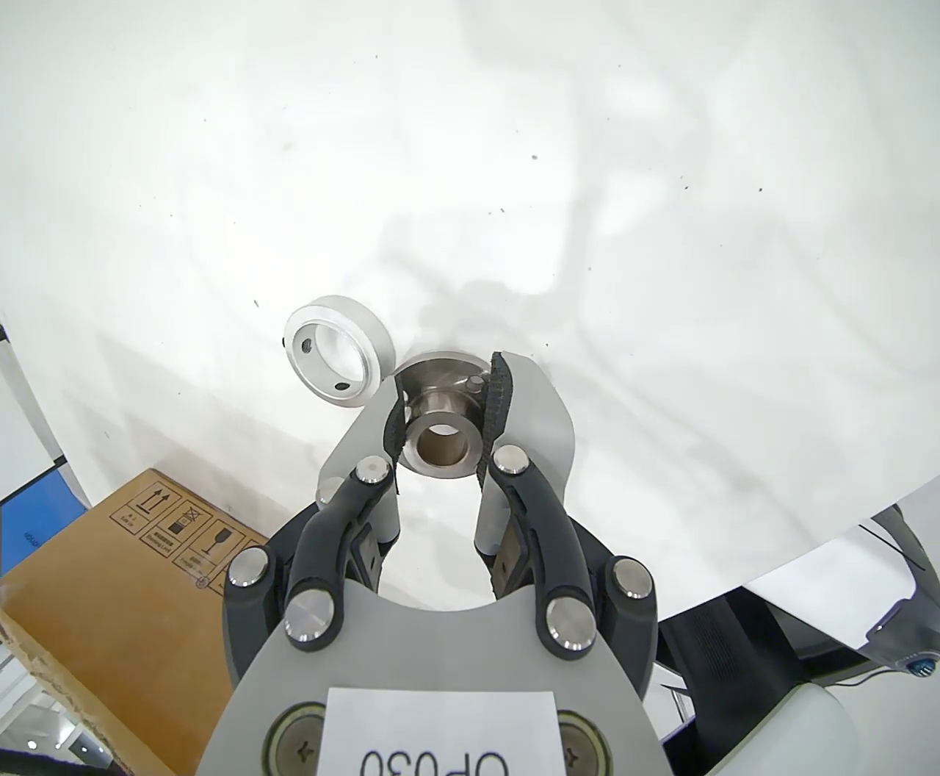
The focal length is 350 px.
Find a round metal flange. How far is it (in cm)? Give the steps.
Position in the image: (442, 383)
Edge pixels: (442, 351), (442, 478)
Apparent size = 478 − 351 = 127 px
Real size ≈ 4.3 cm
Depth = focal length × real size / apparent size = 350 × 4.3 / 127 = 11.9 cm
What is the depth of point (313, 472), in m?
0.223
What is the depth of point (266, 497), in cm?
26.6
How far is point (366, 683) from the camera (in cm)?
5.7
